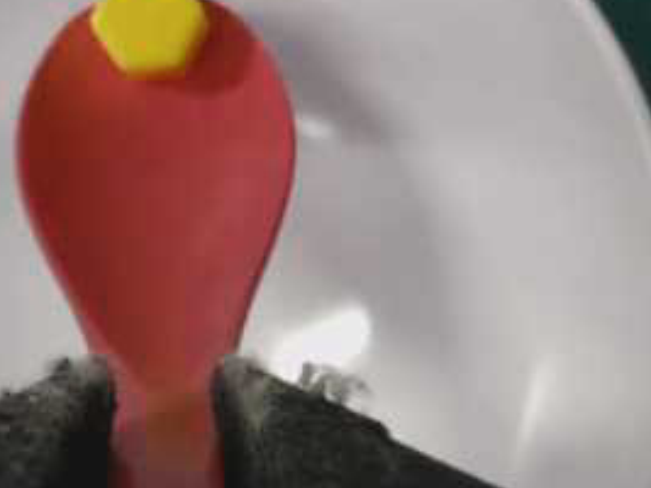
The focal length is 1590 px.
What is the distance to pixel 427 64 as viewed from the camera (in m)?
0.234

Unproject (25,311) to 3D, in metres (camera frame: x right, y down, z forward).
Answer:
(-0.048, 0.011, 0.251)

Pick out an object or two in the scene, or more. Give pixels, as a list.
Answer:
- small yellow hexagonal block (149, 20)
- glossy red spoon (157, 218)

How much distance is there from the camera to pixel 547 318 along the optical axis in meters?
0.227

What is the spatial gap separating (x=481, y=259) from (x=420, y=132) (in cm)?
2.1

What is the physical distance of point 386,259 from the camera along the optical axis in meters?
0.249

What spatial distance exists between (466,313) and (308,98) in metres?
0.041

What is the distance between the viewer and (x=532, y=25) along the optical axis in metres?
0.212

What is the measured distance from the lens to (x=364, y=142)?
0.814ft

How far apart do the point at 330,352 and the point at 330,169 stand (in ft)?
0.094

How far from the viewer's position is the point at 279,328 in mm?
251

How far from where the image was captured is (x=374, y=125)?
246 mm

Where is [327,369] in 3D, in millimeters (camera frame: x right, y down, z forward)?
(0, 20, 249)

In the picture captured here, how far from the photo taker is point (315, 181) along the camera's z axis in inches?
9.90
